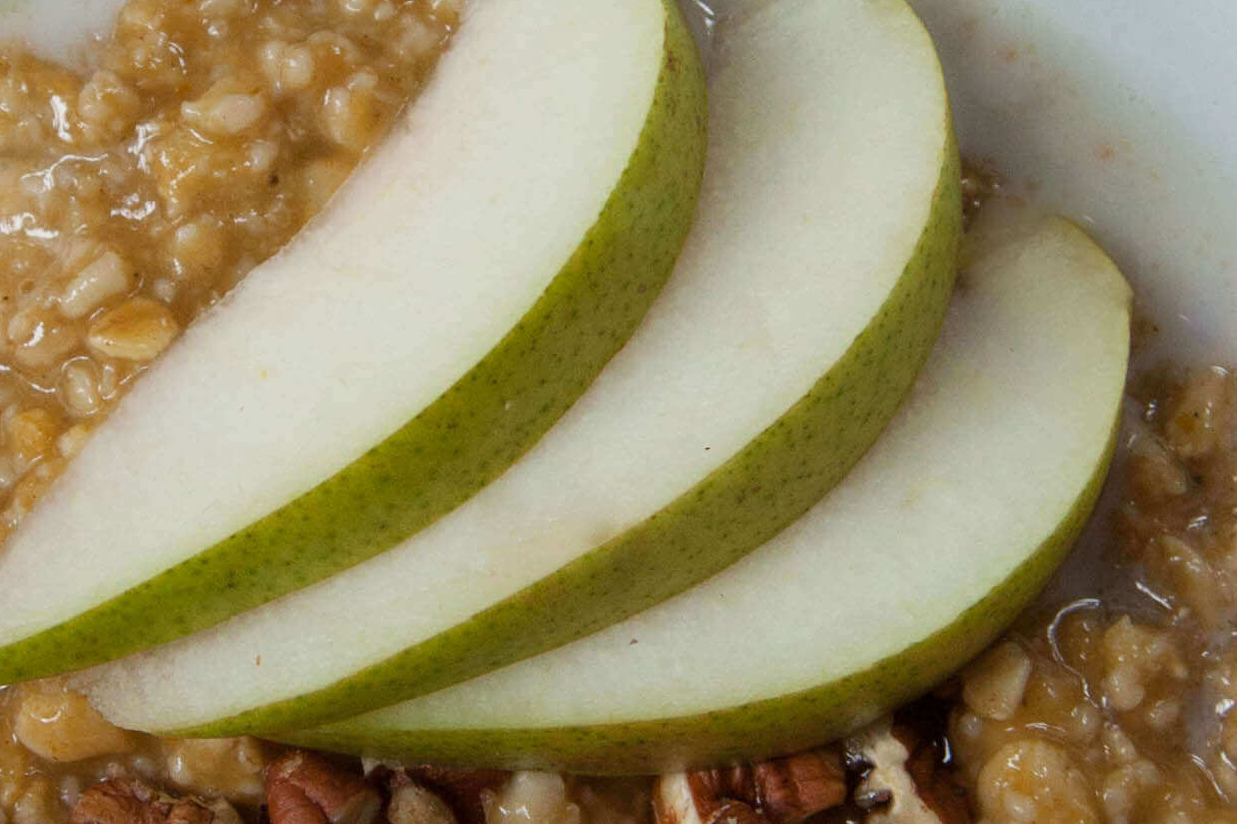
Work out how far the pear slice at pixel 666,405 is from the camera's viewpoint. 30.6 cm
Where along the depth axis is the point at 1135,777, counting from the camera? 31.7 cm
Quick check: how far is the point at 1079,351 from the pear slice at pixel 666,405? 3.3 cm
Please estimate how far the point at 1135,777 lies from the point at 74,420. 8.2 cm
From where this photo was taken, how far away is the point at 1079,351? 31.6 cm
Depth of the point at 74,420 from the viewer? 31.9 cm
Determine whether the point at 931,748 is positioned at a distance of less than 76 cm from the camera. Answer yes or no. yes
